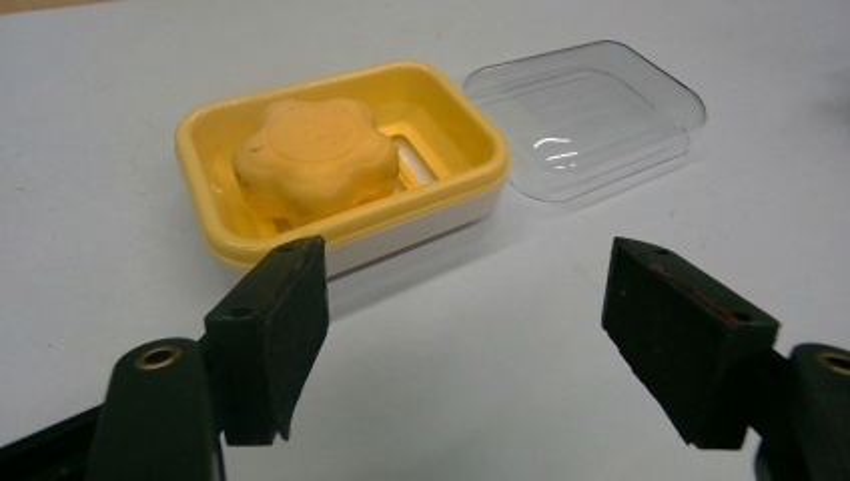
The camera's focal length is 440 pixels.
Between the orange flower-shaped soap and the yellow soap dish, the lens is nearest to the orange flower-shaped soap.
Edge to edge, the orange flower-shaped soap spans 2 inches.
